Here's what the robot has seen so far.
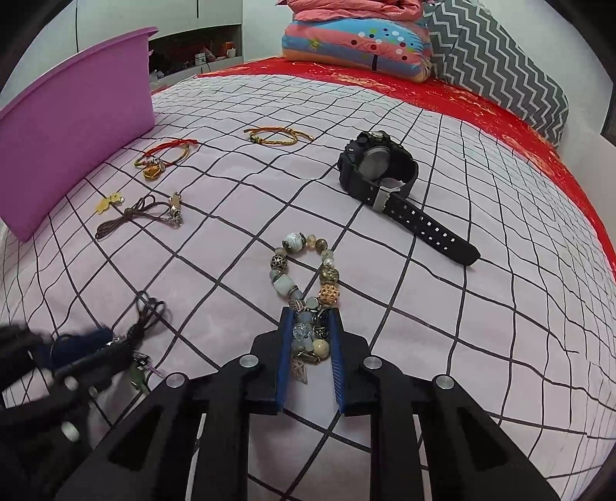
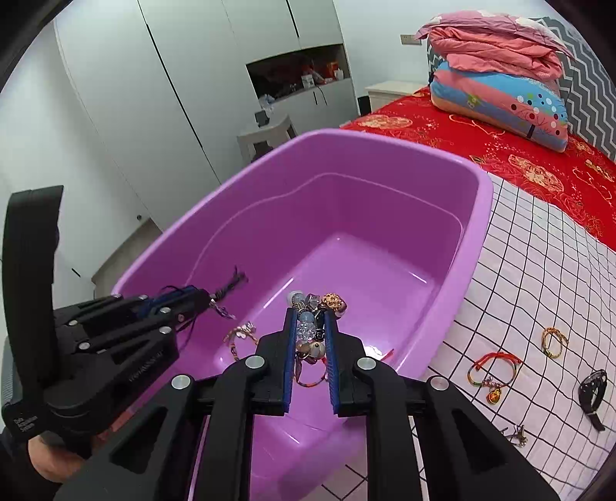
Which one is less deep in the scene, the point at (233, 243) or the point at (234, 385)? The point at (234, 385) is nearer.
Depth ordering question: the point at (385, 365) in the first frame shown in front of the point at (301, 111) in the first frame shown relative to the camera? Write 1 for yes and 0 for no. 1
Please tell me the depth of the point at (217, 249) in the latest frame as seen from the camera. 10.5 in from the camera.
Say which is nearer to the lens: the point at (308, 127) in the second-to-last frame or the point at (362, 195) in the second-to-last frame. The closer one is the point at (362, 195) in the second-to-last frame.
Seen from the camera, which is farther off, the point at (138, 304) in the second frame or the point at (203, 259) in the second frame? My answer is the point at (203, 259) in the second frame.
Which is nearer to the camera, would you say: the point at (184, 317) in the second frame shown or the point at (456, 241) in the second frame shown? Pretty sure it's the point at (184, 317) in the second frame shown.
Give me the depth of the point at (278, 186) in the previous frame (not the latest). The camera is 7.2 in from the point at (278, 186) in the previous frame (not the latest).
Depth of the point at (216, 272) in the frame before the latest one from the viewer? The camera is 5.3 in from the point at (216, 272) in the frame before the latest one.
